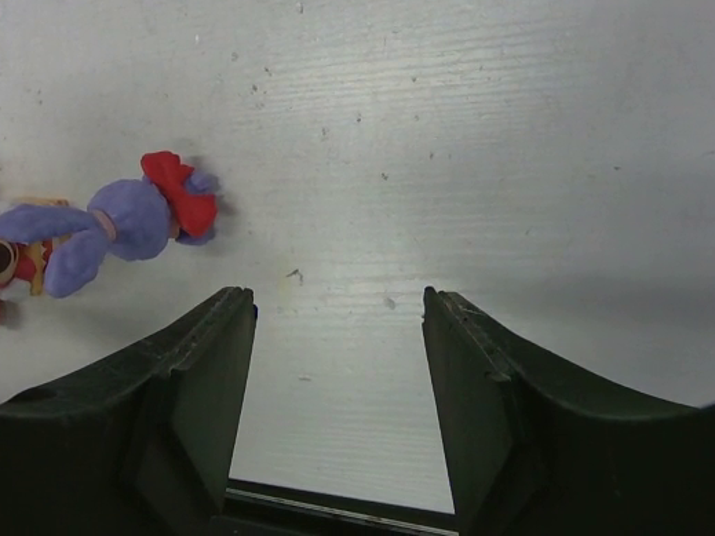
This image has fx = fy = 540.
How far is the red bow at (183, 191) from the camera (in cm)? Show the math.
Actual span ≈ 4.1 cm
Edge pixels: (157, 151), (208, 228)
Span in the image = √((208 − 157)² + (228 − 151)²) = 92 px
Distance from the camera = focal length × actual span / span in the image = 540 × 4.1 / 92 = 24.1 cm
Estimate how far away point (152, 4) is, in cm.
25.6
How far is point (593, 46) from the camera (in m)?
0.19
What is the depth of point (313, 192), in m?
0.24
